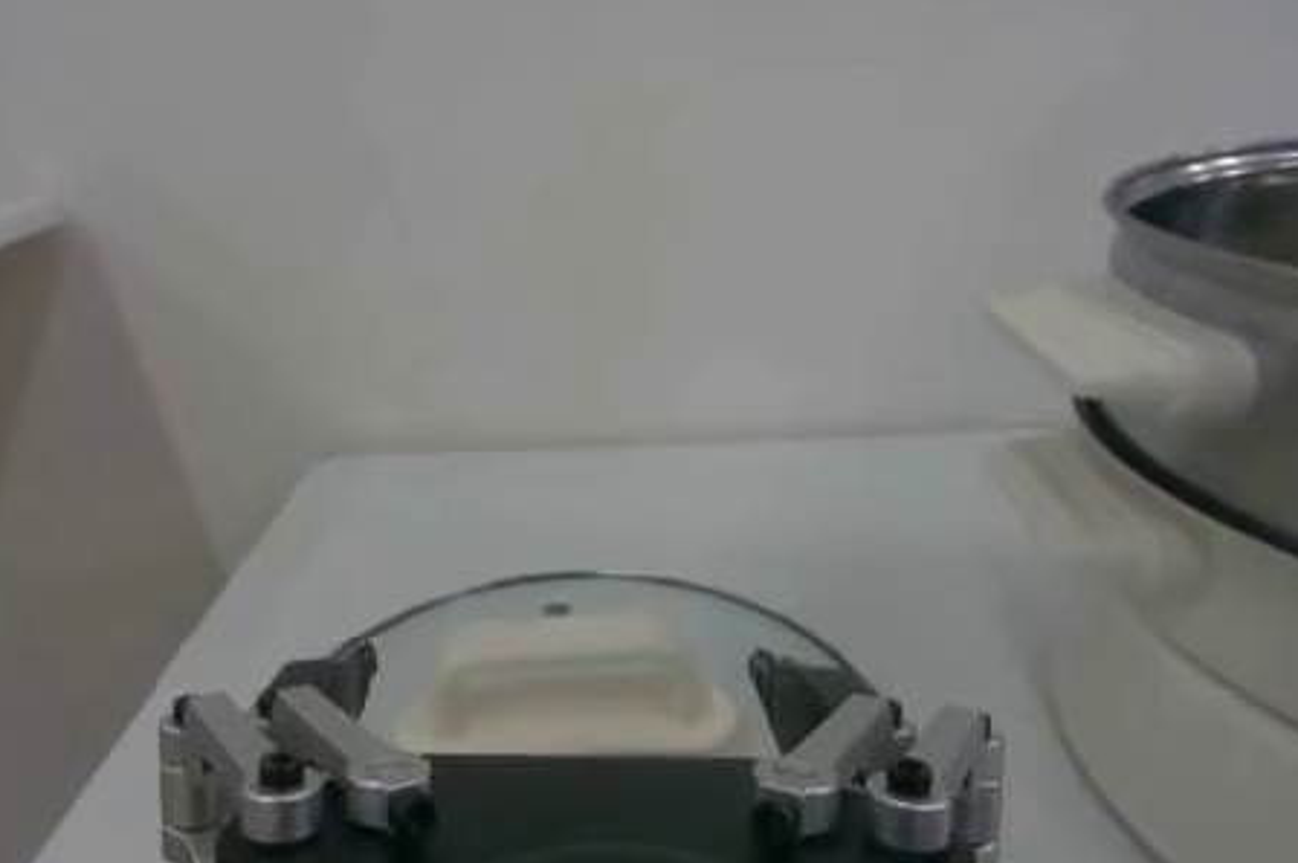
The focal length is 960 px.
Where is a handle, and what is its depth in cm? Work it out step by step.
Position in the image: (1122, 348)
Edges: (1007, 298), (1243, 407)
Span in the image = sqrt((1243 - 1007)^2 + (407 - 298)^2) = 260 px
Real span ≈ 8.0 cm
Depth = focal length * real span / span in the image = 960 * 8.0 / 260 = 29.5 cm
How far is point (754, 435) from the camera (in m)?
0.678
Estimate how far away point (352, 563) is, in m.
0.582
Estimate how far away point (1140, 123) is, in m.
0.569
